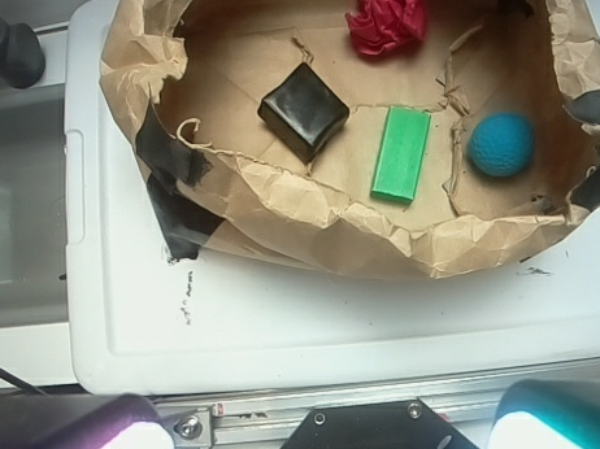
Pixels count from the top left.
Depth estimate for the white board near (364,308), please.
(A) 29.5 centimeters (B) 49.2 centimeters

A

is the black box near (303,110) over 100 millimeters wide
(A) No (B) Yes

A

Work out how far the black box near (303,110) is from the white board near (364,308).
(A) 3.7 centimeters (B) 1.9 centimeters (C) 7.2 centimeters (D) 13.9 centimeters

D

